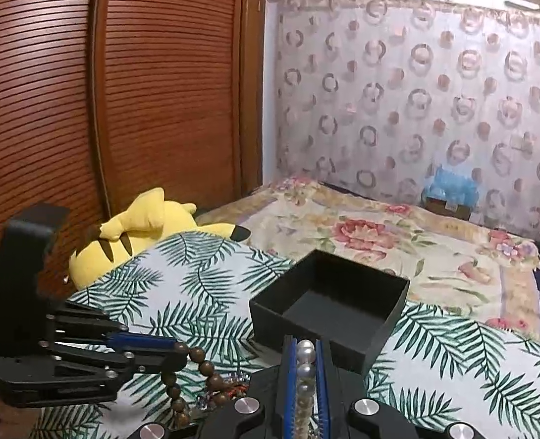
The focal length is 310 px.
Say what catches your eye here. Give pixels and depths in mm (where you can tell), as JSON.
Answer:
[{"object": "white pearl necklace", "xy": [305, 372]}, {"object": "leaf-print cloth", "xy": [465, 372], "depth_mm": 243}, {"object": "wooden wardrobe", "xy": [59, 109]}, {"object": "floral bedspread", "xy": [371, 233], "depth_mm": 1177}, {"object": "yellow plush toy", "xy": [134, 239], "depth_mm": 770}, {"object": "bracelet", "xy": [201, 381]}]

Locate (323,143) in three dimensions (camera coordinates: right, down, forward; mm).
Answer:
(391, -586, 2262)

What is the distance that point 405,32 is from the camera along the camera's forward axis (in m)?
1.635

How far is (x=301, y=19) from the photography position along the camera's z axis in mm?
1989

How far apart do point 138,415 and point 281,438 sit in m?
0.252

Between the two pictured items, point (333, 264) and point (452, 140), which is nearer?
point (333, 264)

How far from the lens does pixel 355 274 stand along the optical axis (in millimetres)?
348

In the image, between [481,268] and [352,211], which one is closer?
[481,268]

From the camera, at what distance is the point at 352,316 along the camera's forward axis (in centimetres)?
34.1

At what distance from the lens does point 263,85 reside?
7.773 ft

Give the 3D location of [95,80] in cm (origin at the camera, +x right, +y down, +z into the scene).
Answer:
(-57.3, -47.2, 80.4)

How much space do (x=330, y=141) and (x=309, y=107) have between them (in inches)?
12.37

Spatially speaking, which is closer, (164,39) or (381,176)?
(164,39)

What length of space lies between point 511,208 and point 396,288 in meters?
1.894

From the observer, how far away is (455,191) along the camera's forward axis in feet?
5.687

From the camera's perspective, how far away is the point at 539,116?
4.175 ft

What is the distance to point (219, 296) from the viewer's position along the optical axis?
0.393 metres

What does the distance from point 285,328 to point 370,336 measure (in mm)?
107
